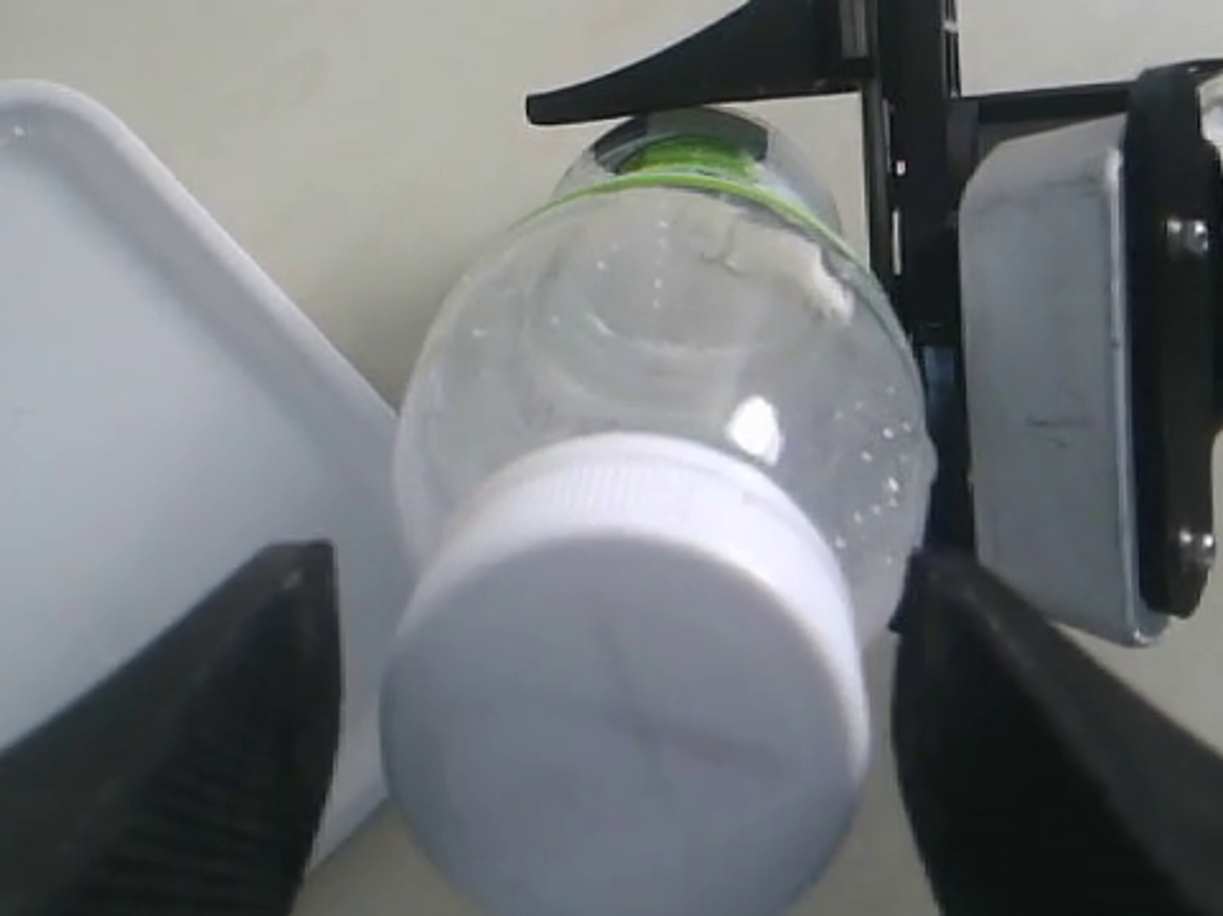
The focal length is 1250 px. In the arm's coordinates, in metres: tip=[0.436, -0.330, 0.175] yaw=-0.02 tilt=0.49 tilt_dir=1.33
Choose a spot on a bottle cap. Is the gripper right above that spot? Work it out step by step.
Bottle cap: pixel (624, 739)
Where the gripper would land: (636, 641)
Error right in the picture: about -0.005 m
Error up in the picture: about -0.003 m
Picture right, in the arm's axes = (cos(yaw), sin(yaw)) = (cos(-0.02), sin(-0.02)) = (1.000, -0.020)
Picture up, in the arm's axes = (-sin(yaw), cos(yaw)) = (0.020, 1.000)
Move = error right * picture right + error up * picture up = -0.005 * (1.000, -0.020) + (-0.003) * (0.020, 1.000) = (-0.005, -0.003) m
New position = tip + move = (0.436, -0.330) + (-0.005, -0.003) = (0.431, -0.333) m
Length of the move = sqrt((-0.005)^2 + (-0.003)^2) = 0.006 m
Lined up (within 0.02 m)? 0.006 < 0.02, so yes
